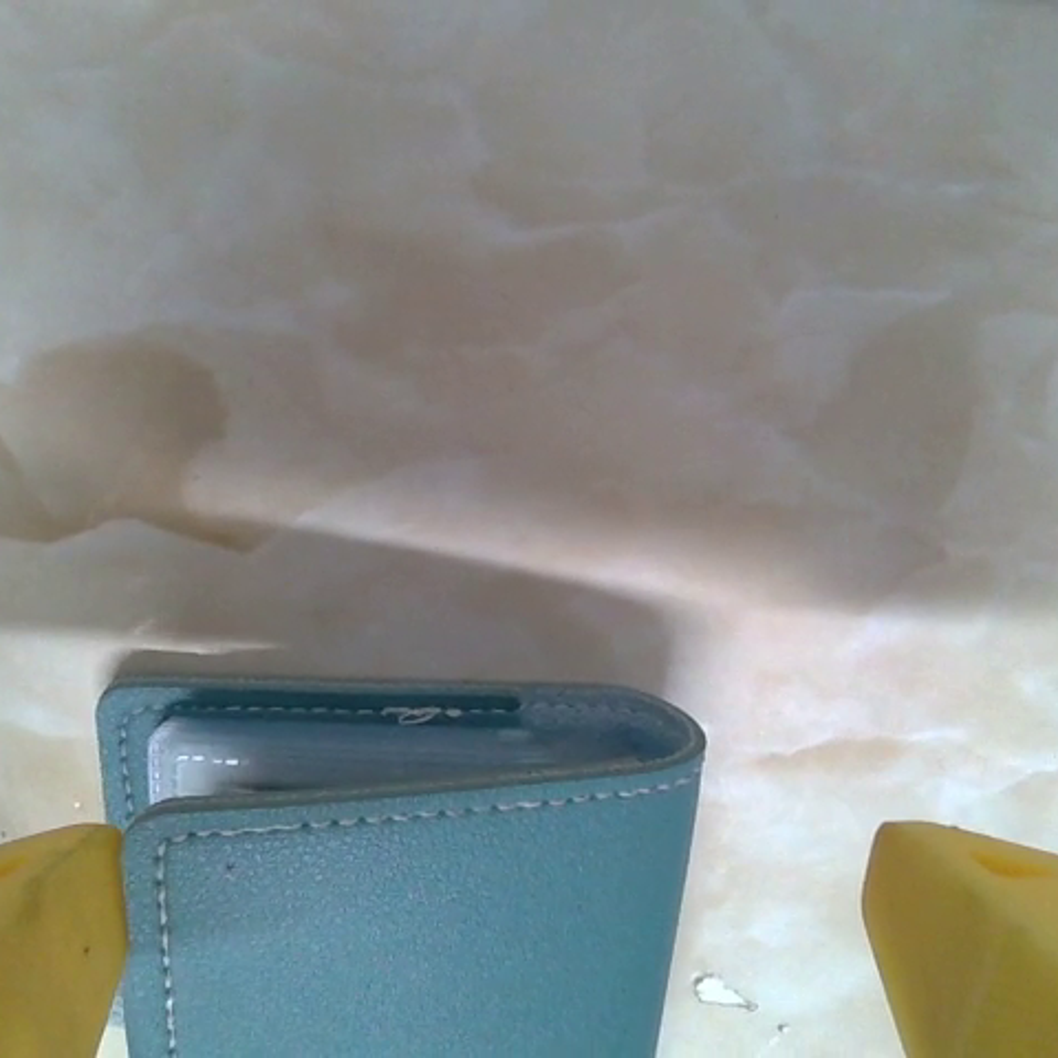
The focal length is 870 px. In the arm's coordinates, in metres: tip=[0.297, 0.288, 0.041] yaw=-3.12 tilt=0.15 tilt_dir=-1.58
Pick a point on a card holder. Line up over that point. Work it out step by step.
Card holder: at (375, 869)
Where the gripper would land: (501, 821)
Error right in the image ≈ -0.014 m
Error up in the image ≈ -0.004 m
Image right, in the arm's axes = (cos(yaw), sin(yaw)) = (cos(-3.12), sin(-3.12)) = (-1.000, -0.022)
Image up, in the arm's axes = (-sin(yaw), cos(yaw)) = (0.022, -1.000)
Move = error right × image right + error up × image up = -0.014 × (-1.000, -0.022) + (-0.004) × (0.022, -1.000) = (0.014, 0.004) m
Target = tip + move = (0.297, 0.288) + (0.014, 0.004) = (0.311, 0.292) m
Length of the move = √(0.014² + 0.004²) = 0.015 m
Already lined up (within 0.02 m)? 0.015 < 0.02, so yes
